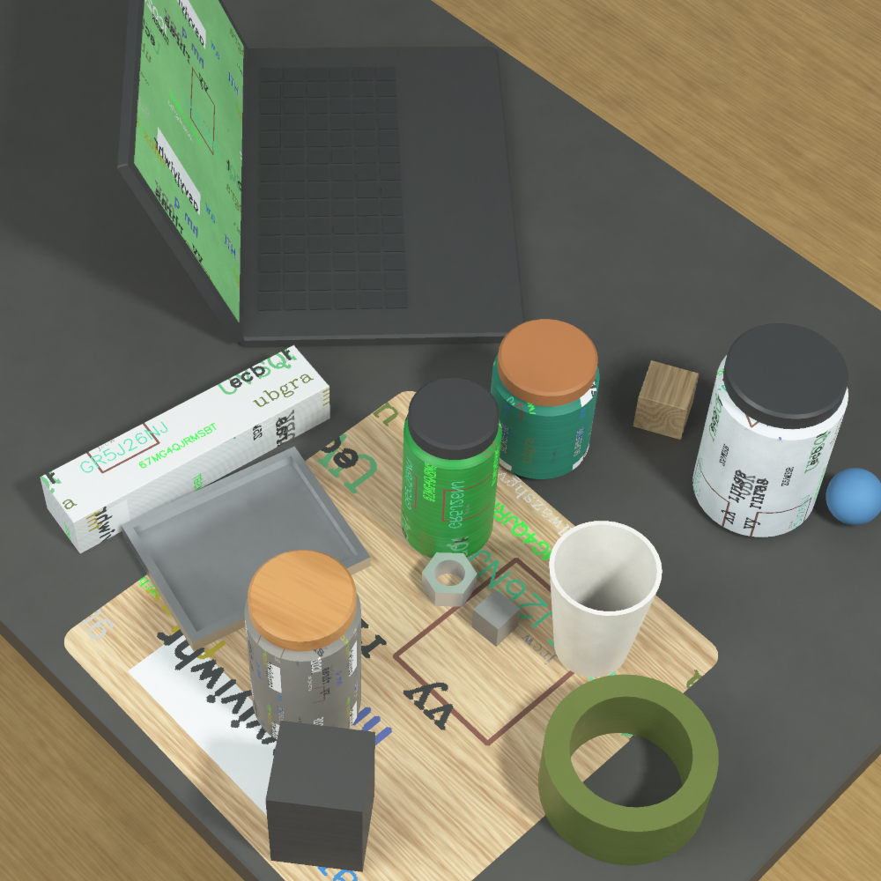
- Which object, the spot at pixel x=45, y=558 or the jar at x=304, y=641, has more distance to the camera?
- the spot at pixel x=45, y=558
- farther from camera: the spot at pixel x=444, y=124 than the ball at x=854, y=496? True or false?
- true
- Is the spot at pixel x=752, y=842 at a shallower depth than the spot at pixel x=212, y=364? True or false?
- true
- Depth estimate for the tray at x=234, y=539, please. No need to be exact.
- 4 feet
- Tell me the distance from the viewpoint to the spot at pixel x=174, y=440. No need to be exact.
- 4 feet
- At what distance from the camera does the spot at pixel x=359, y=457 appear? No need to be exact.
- 4 feet
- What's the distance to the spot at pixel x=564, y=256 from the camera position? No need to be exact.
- 5 feet
